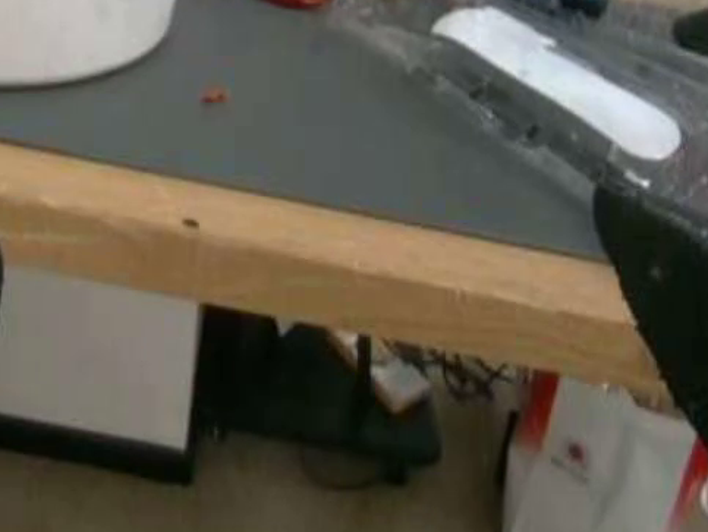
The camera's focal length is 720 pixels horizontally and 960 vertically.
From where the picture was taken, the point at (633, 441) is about 111.9 centimetres away.
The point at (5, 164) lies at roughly 26.1 centimetres from the camera.
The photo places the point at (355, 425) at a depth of 127.9 centimetres.
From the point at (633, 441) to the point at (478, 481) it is 31.6 centimetres.
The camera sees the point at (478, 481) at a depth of 135.9 centimetres.
